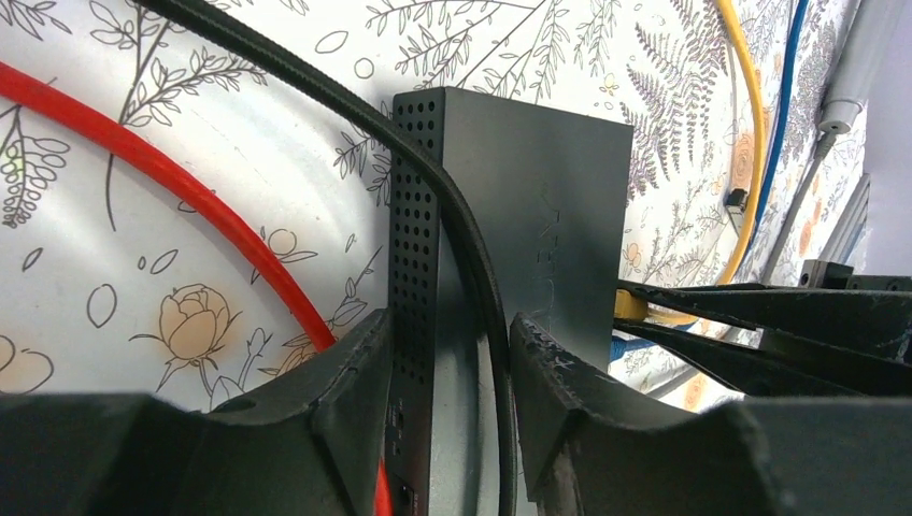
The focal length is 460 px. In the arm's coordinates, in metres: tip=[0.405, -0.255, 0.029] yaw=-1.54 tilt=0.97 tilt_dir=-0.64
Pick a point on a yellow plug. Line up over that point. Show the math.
Yellow plug: at (631, 309)
Where the gripper would land: (451, 321)
Offset right in the image ≈ 0.110 m
Offset up in the image ≈ -0.015 m, after correcting for the viewing angle (in raw pixels, the point is above the landing spot)
Image right, in the arm's axes = (cos(yaw), sin(yaw)) = (cos(-1.54), sin(-1.54)) = (0.031, -1.000)
Image up, in the arm's axes = (-sin(yaw), cos(yaw)) = (1.000, 0.031)
Move = offset right × image right + offset up × image up = 0.110 × (0.031, -1.000) + (-0.015) × (1.000, 0.031) = (-0.012, -0.110) m
New position = tip + move = (0.405, -0.255) + (-0.012, -0.110) = (0.393, -0.365) m
Distance to move = √((-0.012)² + (-0.110)²) = 0.111 m
Lined up before the move (within 0.02 m)? 0.111 ≥ 0.02, so no
